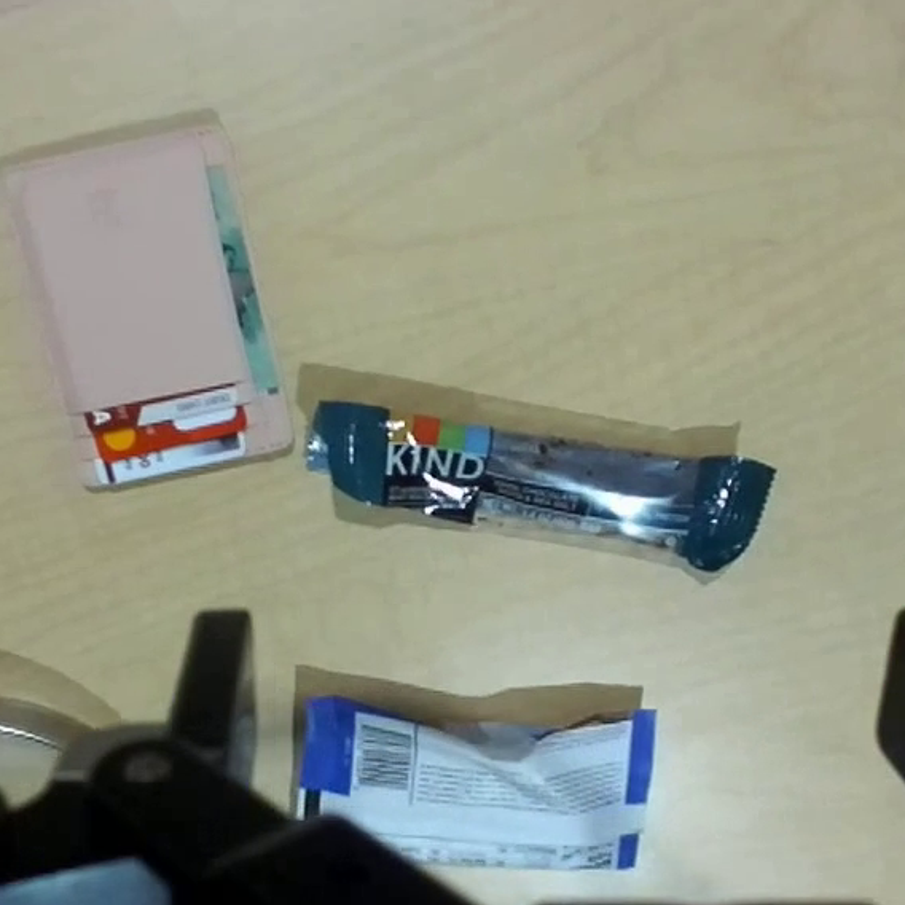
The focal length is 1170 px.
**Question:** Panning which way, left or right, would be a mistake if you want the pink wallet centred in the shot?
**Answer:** Right

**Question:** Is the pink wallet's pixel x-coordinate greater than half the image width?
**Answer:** No

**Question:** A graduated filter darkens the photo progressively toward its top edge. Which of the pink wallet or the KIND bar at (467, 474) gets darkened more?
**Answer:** The pink wallet

